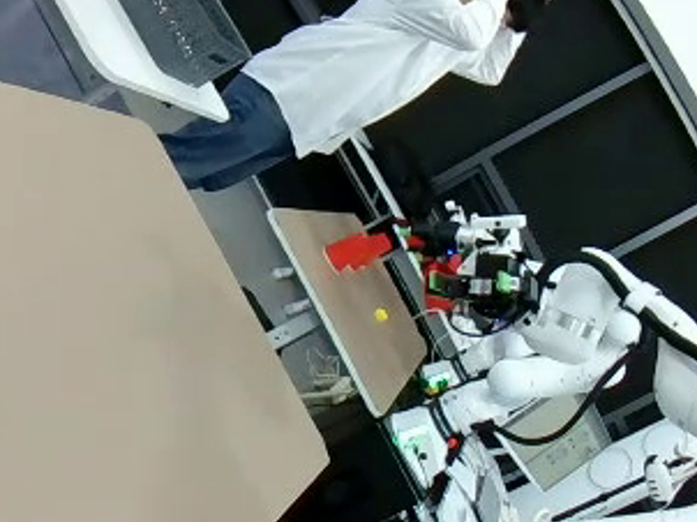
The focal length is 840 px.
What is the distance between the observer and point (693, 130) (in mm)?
3968

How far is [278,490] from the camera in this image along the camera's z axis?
0.981 meters

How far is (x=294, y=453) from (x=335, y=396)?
1323 mm

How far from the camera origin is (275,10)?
13.530 ft

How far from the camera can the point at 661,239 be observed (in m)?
4.147

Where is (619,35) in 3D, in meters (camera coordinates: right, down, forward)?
(1.374, -1.154, 4.003)

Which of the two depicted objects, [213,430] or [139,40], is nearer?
[213,430]

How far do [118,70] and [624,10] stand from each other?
3.277 meters

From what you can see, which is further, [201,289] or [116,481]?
[201,289]

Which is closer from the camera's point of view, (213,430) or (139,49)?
(213,430)

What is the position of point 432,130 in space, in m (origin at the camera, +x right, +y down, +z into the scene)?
(0.437, -0.672, 4.266)

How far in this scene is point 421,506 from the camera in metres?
2.219

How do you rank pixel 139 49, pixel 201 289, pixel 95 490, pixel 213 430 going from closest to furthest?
pixel 95 490 → pixel 213 430 → pixel 201 289 → pixel 139 49

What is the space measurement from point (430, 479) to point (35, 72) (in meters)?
2.032

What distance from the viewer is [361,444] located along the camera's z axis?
2.210 meters

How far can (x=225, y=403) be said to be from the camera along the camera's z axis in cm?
97.4

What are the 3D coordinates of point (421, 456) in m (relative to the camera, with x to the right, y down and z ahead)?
(0.212, 0.546, 2.325)

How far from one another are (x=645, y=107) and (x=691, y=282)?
3.031 feet

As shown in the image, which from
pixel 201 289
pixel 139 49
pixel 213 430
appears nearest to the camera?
pixel 213 430

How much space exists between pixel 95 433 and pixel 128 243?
1.033ft

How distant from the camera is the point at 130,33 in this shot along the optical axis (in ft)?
4.957

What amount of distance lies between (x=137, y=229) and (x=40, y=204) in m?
0.199

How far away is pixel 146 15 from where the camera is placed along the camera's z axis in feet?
5.144
